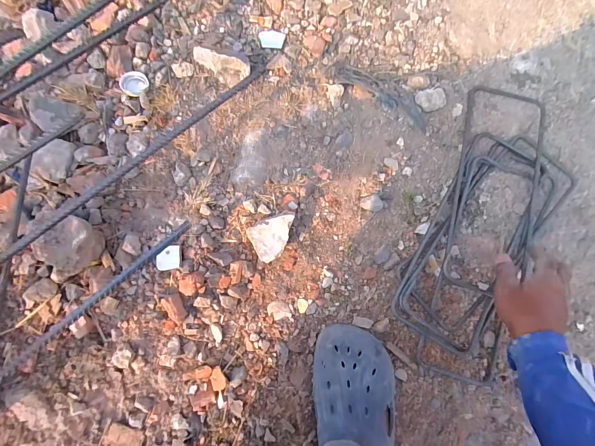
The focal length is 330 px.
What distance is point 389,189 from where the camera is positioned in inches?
21.37

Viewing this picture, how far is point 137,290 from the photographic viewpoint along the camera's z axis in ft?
1.583

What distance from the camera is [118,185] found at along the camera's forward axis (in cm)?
50.4

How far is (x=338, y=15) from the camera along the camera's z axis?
0.562 m

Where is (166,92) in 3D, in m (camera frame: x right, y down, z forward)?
(-0.208, -0.208, 0.518)

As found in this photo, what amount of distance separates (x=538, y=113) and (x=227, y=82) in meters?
0.531

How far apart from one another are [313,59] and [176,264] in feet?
1.321

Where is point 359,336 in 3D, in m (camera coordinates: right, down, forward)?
(0.086, 0.157, 0.451)

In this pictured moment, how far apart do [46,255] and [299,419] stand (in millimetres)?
417

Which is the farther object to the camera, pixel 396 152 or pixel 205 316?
pixel 396 152

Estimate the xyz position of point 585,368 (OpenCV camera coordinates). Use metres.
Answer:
(0.299, 0.151, 0.339)

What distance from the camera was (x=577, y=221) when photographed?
561 millimetres

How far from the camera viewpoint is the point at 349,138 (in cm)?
54.3

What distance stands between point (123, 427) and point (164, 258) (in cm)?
24.1

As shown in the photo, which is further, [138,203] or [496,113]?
[496,113]

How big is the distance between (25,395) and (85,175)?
12.28 inches

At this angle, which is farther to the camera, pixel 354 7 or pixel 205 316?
pixel 354 7

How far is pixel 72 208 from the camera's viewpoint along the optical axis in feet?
1.225

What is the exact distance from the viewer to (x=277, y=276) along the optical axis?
0.509m

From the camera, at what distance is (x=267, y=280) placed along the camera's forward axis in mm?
506

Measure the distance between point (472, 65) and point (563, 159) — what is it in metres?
0.230
